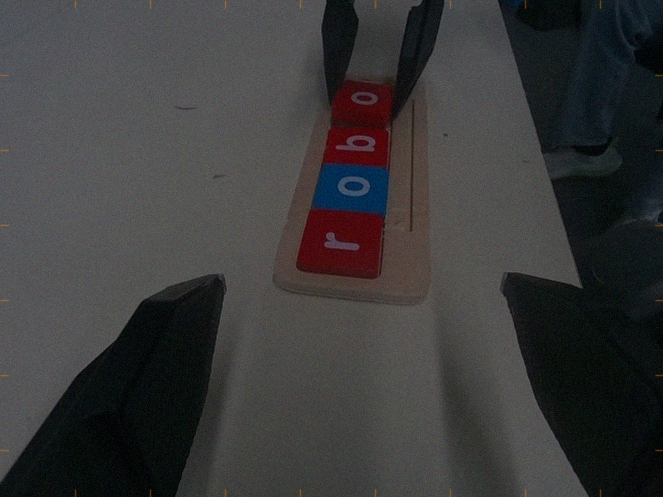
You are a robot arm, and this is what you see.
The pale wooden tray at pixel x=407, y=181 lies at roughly 207 millimeters from the camera.
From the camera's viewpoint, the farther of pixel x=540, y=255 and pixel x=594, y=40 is pixel x=594, y=40.
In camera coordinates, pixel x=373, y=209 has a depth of 184 millimeters.
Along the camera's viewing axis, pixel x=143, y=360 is 64 millimeters out.
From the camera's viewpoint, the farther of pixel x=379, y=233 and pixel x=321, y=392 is pixel x=379, y=233.
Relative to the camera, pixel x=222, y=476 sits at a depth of 125 millimeters.
